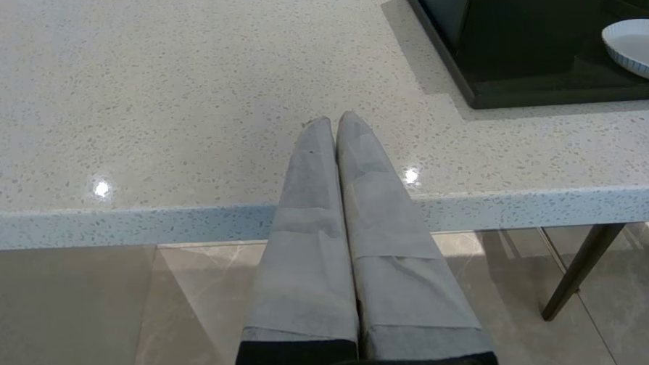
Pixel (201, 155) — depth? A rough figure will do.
About 34cm.

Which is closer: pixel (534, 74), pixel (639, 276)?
Going with pixel (534, 74).

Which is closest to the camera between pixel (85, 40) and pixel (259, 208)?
Pretty sure it's pixel (259, 208).

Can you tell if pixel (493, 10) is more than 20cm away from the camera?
Yep.

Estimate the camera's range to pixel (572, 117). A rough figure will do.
39cm or so.

